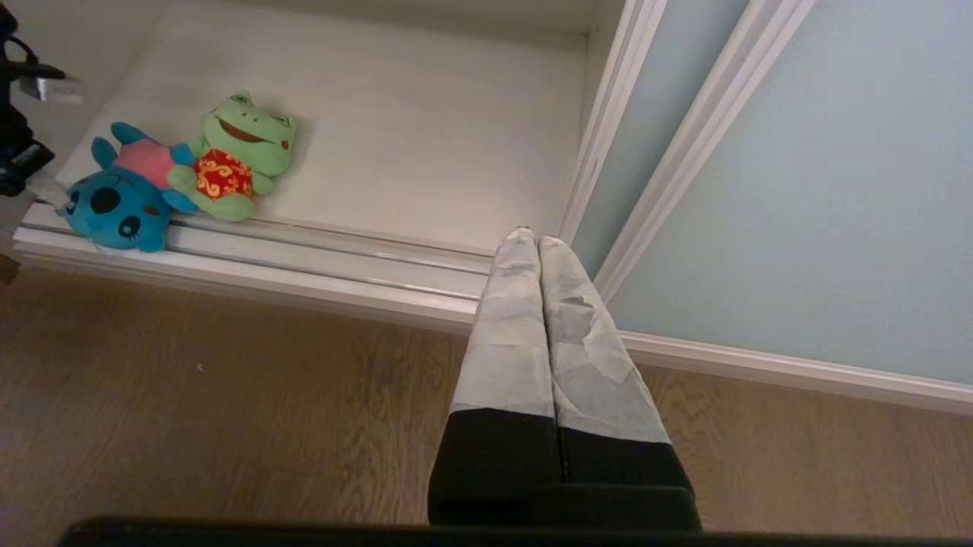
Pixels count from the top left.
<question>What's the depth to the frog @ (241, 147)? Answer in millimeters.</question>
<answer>710 millimeters</answer>
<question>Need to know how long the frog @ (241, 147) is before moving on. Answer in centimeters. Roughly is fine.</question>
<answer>17 centimeters</answer>
